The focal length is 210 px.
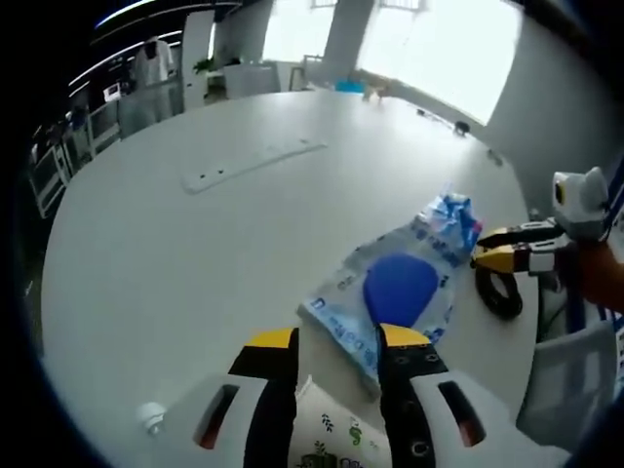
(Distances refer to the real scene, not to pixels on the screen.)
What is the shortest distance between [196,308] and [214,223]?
0.113 m

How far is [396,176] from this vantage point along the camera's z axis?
389 mm

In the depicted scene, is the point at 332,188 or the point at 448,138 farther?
the point at 448,138

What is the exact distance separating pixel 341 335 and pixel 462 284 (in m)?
0.195

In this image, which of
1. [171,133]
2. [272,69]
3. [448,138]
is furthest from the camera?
[272,69]

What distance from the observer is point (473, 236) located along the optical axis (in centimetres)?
30.4

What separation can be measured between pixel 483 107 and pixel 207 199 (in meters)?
2.383

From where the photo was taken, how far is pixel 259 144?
0.383m

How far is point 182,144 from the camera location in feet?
1.166

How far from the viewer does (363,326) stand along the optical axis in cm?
17.8

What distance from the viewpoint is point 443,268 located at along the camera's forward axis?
0.244 m

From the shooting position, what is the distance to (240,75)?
933 mm

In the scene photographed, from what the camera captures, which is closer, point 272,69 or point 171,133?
point 171,133

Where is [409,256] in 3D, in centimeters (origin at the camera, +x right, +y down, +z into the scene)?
(9.4, 1.9, 24.2)

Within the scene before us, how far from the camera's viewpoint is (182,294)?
16.7cm

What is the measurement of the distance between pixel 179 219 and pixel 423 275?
0.323 metres

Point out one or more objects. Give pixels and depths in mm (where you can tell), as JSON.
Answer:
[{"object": "small white cap", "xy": [148, 417]}, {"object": "blue tissue pack", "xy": [450, 219], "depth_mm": 272}, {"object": "printed paper cup", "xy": [331, 434]}, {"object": "clear plastic bag", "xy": [341, 292]}, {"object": "long white strip", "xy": [249, 164], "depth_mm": 328}, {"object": "white table", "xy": [195, 253], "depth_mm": 200}]

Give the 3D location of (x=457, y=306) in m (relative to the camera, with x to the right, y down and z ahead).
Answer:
(0.159, 0.083, 0.219)
